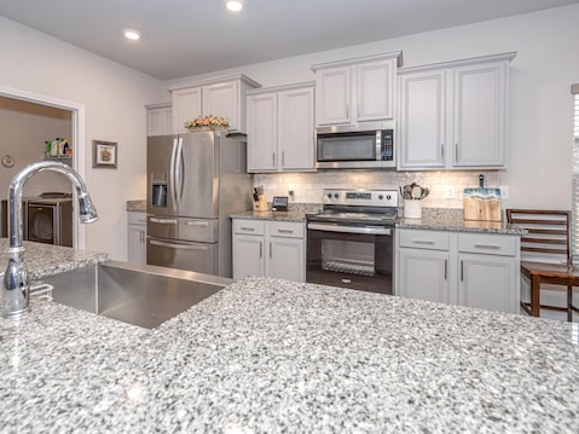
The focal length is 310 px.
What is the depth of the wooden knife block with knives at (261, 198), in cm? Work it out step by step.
Opposite edges: (257, 185), (262, 212)
Actual span ~ 30.0 cm
Span in pixels = sqrt((262 - 257)**2 + (212 - 185)**2) = 27 px
Distance from the camera = focal length * actual span / span in pixels = 310 * 30.0 / 27 = 344.4 cm
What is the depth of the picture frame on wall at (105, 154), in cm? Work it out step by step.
Opposite edges: (105, 140), (105, 168)
Actual span ~ 33.1 cm
Span in pixels = 168 - 140 = 28 px
Distance from the camera = focal length * actual span / span in pixels = 310 * 33.1 / 28 = 366.5 cm
